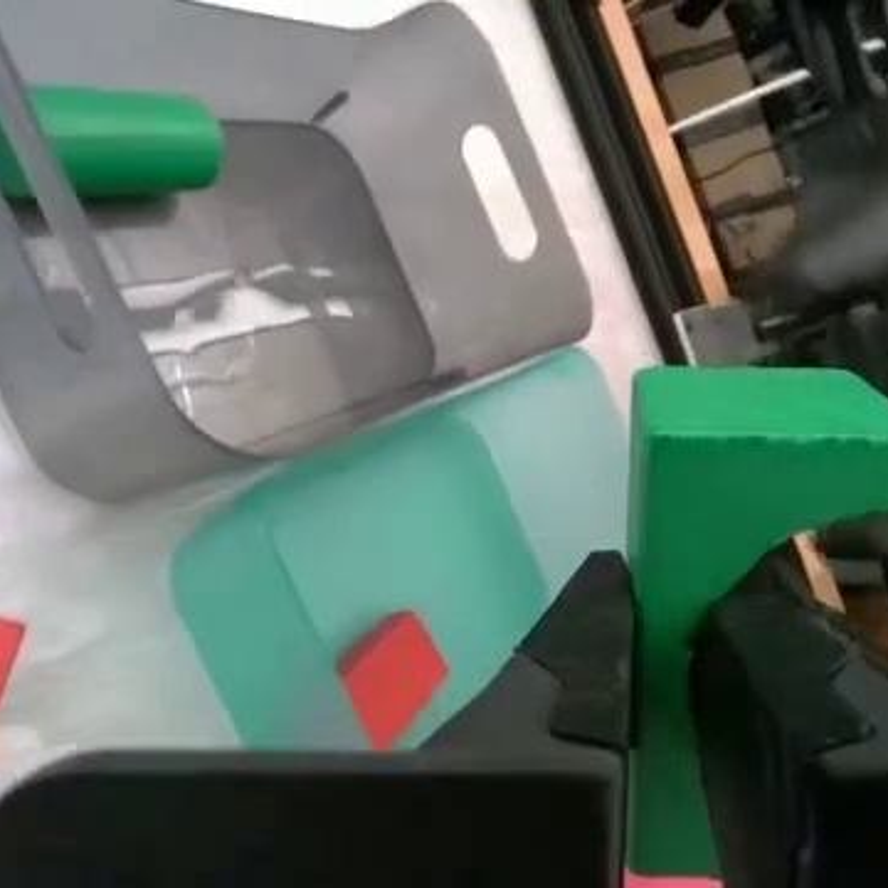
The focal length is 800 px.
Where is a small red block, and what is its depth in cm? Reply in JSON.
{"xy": [398, 672], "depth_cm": 27.8}
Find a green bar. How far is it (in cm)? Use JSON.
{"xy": [107, 136], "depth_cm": 22.4}
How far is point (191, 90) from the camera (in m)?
0.27
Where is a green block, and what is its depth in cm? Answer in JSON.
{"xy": [743, 534], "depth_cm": 8.5}
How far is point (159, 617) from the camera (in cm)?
23.5
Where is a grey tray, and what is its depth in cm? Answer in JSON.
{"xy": [477, 272], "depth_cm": 33.8}
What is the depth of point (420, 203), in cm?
34.1
